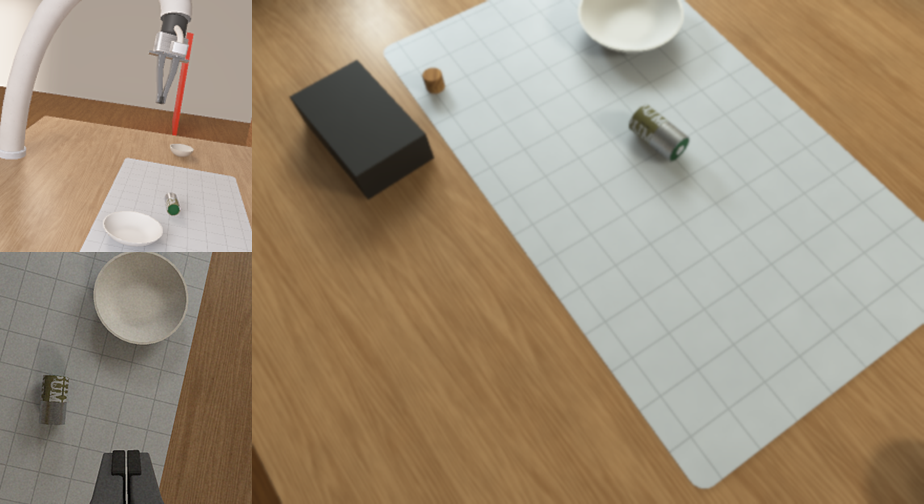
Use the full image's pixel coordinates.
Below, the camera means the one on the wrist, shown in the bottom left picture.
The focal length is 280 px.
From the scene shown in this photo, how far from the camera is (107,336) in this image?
0.383m

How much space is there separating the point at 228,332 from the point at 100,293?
7.62 inches

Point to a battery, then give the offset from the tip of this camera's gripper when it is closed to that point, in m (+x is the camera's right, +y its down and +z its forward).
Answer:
(54, 400), offset (-0.089, -0.012, 0.220)

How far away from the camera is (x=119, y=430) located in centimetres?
37.8

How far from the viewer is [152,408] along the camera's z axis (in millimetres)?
385

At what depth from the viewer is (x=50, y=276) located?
0.378 meters

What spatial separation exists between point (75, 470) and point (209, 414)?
203 mm

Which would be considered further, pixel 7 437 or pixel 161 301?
pixel 161 301

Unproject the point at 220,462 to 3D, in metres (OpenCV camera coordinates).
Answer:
(0.135, 0.120, 0.394)

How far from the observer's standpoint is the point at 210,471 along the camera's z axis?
39.1 centimetres

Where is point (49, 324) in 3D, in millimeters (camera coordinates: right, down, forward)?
(-105, -73, 374)

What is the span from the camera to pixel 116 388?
38.1 cm

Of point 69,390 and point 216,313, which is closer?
point 69,390

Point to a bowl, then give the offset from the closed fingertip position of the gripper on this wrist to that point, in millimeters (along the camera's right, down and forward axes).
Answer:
[140,297], offset (21, -153, 270)

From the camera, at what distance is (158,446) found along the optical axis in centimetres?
38.3

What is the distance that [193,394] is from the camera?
1.294ft

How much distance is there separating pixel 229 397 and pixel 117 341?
0.180 meters

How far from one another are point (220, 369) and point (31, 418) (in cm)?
27.2
